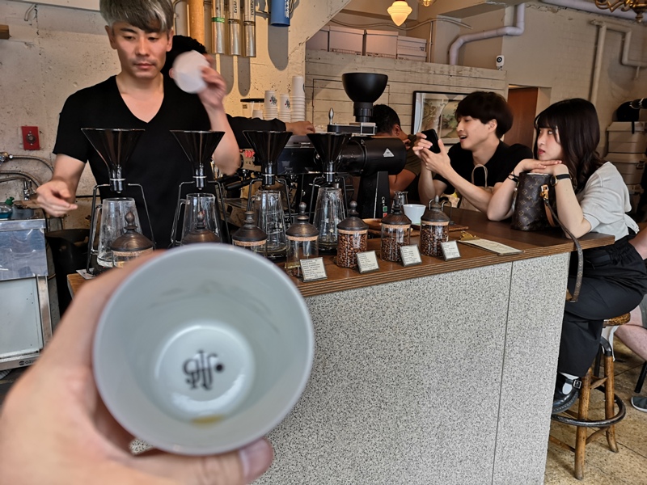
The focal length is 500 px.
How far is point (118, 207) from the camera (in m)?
1.12
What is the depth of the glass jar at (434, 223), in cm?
139.8
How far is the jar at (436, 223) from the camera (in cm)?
139.8
